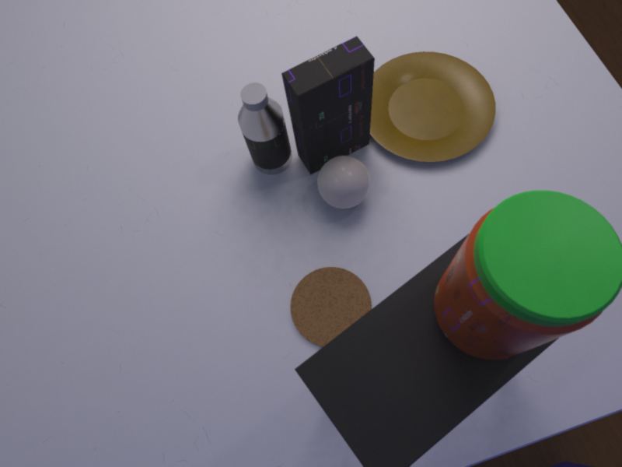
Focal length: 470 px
How far is the bottle at pixel [264, 130] from where the picture was taken, in cm? Number only.
55.6
What's the camera depth reading for the coaster at pixel [328, 303], in cm? Number only.
57.2
distance the bottle at pixel [264, 130] and the plate at pixel [430, 107]
I need it in cm. Number only.
25.5
Quick check: how far is the coaster at pixel [328, 303] from the box at pixel [331, 103], in cm? Number only.
23.6
Is the camera closer to the box at pixel [331, 103] than to the plate at pixel [430, 107]?
yes
Estimate how far from the lens the point at [410, 41] is. I need it in cm. Number only.
71.5
